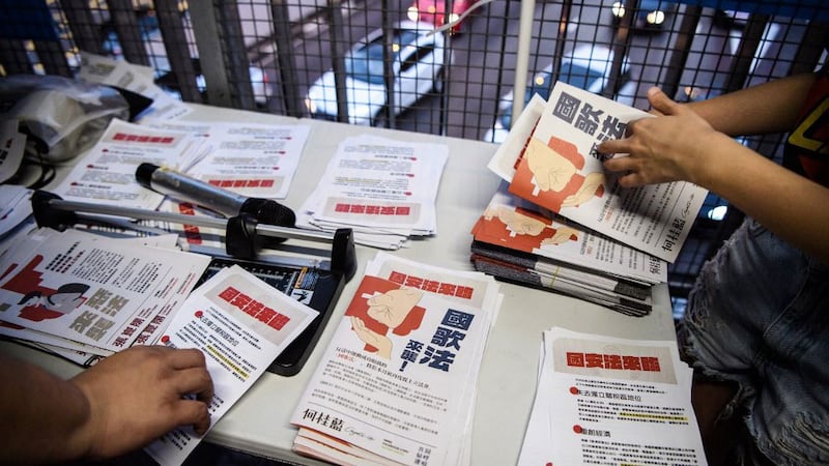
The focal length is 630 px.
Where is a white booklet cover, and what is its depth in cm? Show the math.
Position in the image: (587, 181)
Opposite edges: (524, 125), (684, 239)
Apparent span = sqrt((684 - 524)**2 + (239 - 125)**2) = 196 px
Actual span ~ 18.3 cm
Depth = focal length * actual span / apparent span = 630 * 18.3 / 196 = 58.8 cm
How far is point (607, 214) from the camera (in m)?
0.58
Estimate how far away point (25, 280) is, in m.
0.57
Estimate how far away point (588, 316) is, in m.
0.56
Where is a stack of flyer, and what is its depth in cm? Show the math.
Position in the image: (579, 208)
Opposite edges: (515, 123), (650, 310)
Apparent span = sqrt((650 - 515)**2 + (310 - 123)**2) = 231 px
Actual span ~ 21.4 cm
Depth = focal length * actual span / apparent span = 630 * 21.4 / 231 = 58.4 cm
